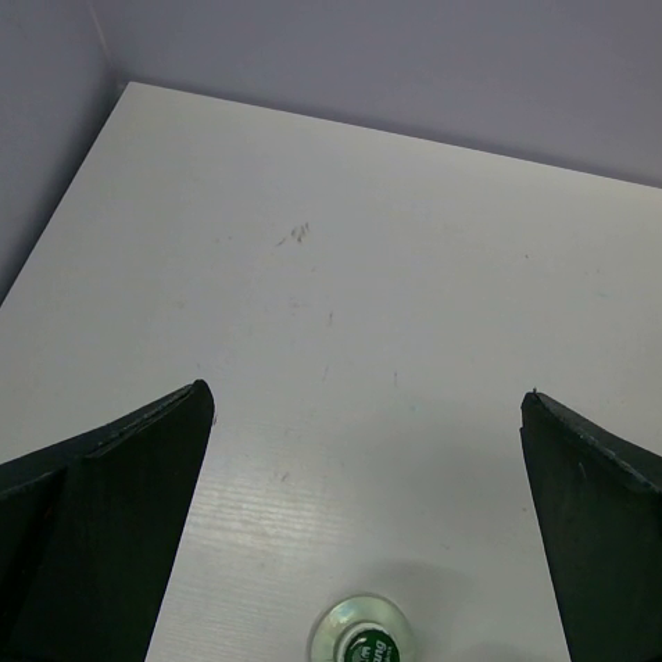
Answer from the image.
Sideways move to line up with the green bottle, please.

left by 0.5 cm

